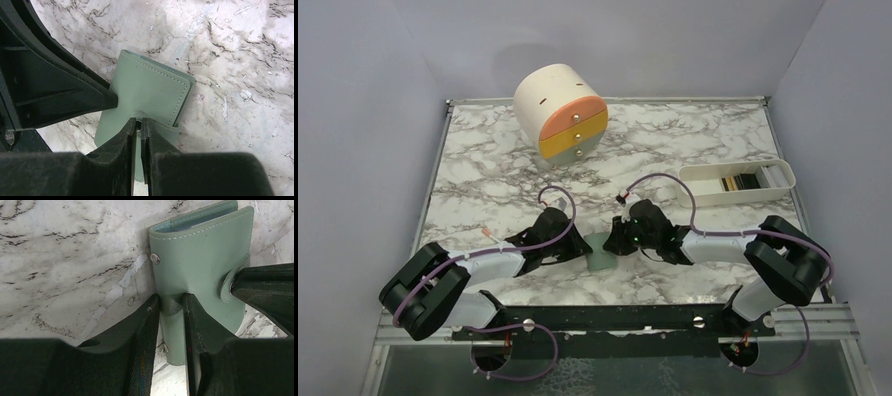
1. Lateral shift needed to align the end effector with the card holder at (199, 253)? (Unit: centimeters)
1.8 cm right
